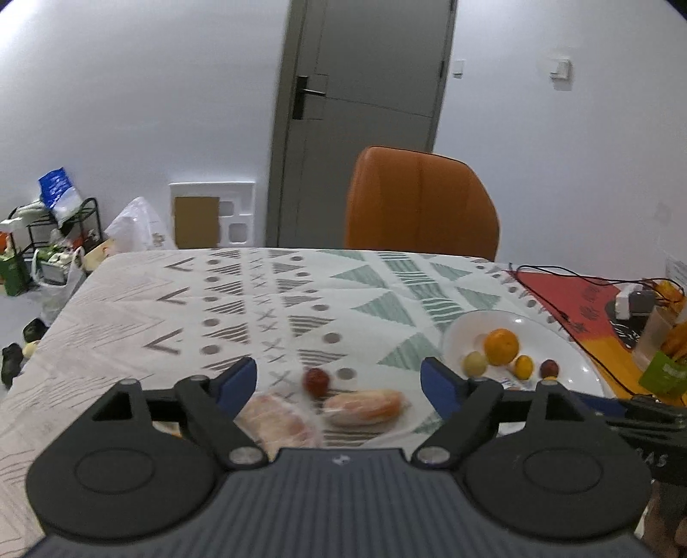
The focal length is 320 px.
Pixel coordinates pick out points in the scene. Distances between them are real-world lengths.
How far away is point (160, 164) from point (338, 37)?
1108 millimetres

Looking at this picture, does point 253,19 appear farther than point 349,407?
Yes

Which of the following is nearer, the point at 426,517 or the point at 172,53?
the point at 426,517

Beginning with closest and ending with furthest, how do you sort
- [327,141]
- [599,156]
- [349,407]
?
[349,407] < [599,156] < [327,141]

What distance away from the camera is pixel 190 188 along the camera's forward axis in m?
1.45

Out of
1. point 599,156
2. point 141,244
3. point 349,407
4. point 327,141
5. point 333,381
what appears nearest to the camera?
point 349,407

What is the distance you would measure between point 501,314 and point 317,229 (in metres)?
1.48

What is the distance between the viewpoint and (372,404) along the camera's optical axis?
9.65 inches

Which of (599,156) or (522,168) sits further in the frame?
(522,168)

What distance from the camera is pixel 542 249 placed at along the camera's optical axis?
98.4cm

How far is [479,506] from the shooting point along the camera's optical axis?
4.3cm

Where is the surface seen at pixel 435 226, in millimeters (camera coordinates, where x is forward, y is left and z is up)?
(837, -260, 164)

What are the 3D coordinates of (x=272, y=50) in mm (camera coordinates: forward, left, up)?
(1210, 331, 1142)

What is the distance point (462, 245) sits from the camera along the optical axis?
33.43 inches

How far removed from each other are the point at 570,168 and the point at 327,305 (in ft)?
3.25

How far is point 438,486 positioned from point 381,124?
174.1 centimetres

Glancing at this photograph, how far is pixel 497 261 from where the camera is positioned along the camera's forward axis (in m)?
1.22

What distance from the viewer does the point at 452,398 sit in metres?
0.11

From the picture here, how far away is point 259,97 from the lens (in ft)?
4.37

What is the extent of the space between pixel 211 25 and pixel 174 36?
196 millimetres

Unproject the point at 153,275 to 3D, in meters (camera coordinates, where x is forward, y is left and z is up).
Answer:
(0.385, 0.257, 0.015)

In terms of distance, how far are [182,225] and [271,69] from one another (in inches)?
35.89

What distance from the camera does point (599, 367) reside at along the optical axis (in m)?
0.35
